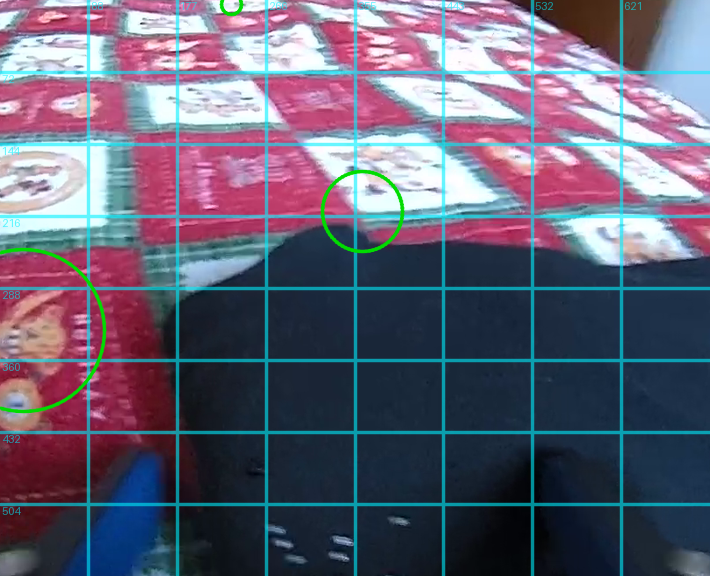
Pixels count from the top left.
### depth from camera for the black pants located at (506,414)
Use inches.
That's 4.4 in.

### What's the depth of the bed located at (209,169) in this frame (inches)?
Looks like 8.7 in.

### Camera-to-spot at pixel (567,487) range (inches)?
I'd estimate 3.4 in.

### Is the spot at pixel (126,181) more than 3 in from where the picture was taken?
Yes.

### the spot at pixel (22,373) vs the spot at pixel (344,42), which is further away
The spot at pixel (344,42) is the more distant one.

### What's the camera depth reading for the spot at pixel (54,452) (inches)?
Roughly 4.2 in.

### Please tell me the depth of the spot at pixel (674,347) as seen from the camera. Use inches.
Depth: 5.3 in.

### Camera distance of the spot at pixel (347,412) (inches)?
About 4.3 in.

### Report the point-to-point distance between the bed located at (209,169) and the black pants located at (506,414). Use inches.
~6.5 in

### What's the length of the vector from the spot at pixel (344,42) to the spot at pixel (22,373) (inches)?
They're about 16.4 in apart.

